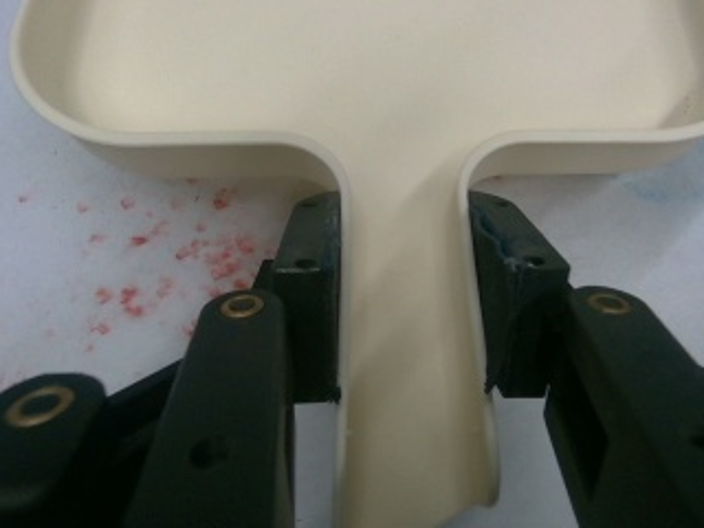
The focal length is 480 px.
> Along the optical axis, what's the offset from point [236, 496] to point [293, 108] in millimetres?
87 millimeters.
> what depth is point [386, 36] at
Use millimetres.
135 millimeters.
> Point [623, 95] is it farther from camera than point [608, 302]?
Yes.
